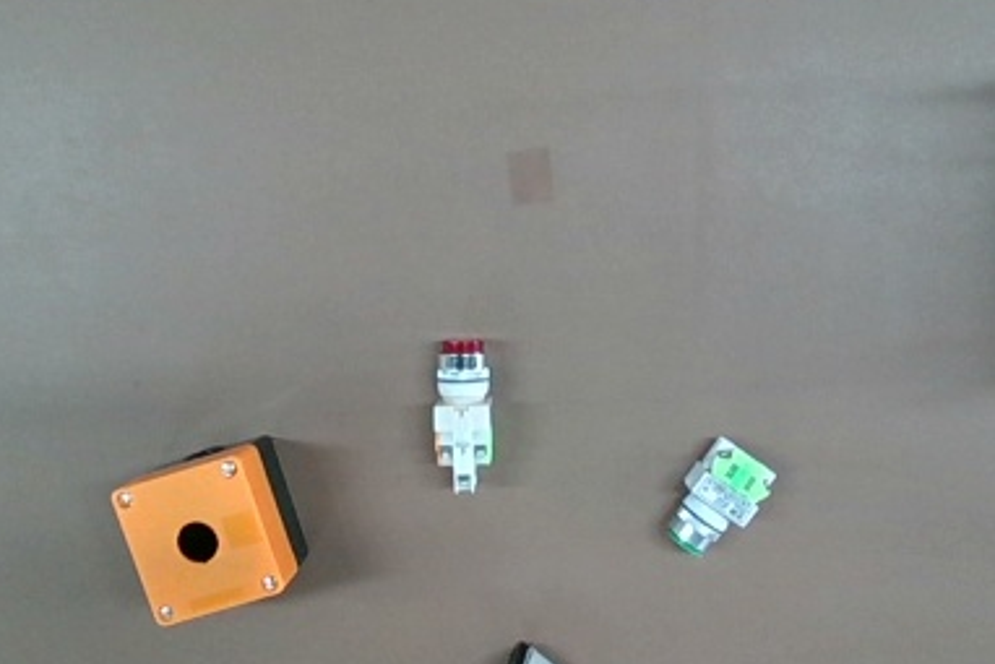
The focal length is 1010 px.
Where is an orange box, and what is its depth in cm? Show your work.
Position in the image: (209, 527)
Edges: (188, 458), (235, 604)
Apparent size = √((235 − 188)² + (604 − 458)²) = 153 px
Real size ≈ 8.1 cm
Distance from the camera = focal length × real size ÷ apparent size = 1010 × 8.1 ÷ 153 = 53.5 cm
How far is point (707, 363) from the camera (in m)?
0.576
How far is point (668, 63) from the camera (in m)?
0.554
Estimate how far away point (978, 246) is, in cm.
56.8
